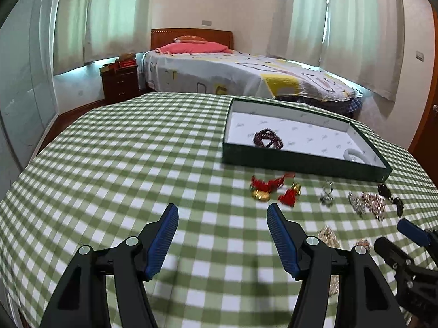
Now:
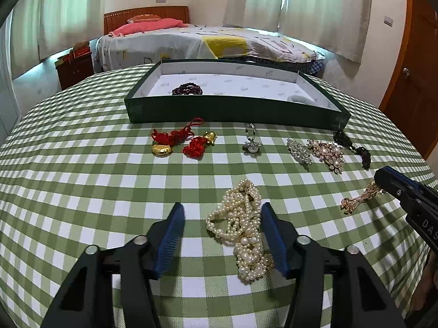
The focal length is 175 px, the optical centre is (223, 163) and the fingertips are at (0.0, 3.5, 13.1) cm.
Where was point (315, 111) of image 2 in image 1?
[367, 168]
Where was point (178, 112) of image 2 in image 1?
[270, 162]
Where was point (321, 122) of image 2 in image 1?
[370, 176]
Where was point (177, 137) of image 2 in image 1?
[273, 186]
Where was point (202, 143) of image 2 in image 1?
[294, 195]
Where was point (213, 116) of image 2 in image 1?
[296, 168]
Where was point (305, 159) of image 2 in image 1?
[361, 209]
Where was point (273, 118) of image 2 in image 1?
[338, 173]
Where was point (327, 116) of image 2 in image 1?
[375, 171]
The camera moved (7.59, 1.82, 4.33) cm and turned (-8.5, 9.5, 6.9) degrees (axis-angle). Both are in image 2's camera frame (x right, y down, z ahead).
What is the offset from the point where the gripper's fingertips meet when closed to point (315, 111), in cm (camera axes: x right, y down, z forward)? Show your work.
In image 1: (367, 168)
Lens distortion: too large to triangulate
Depth ~ 21.3 cm
Right of the camera ~ 12.9 cm
Down from the camera ~ -7.2 cm
From the fingertips = (right, down, depth) - fingertips = (12.9, -7.2, 21.3) - (0.0, 3.5, 13.1) = (12.9, -10.7, 8.2) cm
Between the fingers? no
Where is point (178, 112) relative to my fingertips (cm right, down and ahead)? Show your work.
In image 1: (270, 162)
Lens distortion: small
Corrected for the turn = (270, 162) rotated by (8.5, -9.5, -6.9) degrees = (238, 132)
Disparity in x = 238 - 178 = 60 px
Pixels from centre = 238 - 223 = 15 px
Depth = (focal length * move right - pixels from centre * move ahead) / disparity = (175 * 7.59 - 15 * 4.33) / 60 = (1328.25 - 64.95) / 60 = 1263.3 / 60 = 21.1 cm
Right of the camera ~ -5.7 cm
Down from the camera ~ -6.5 cm
From the fingertips = (right, down, depth) - fingertips = (-5.7, -6.5, 21.1) - (0.0, 3.5, 13.1) = (-5.7, -10.0, 8.0) cm
Between the fingers? no
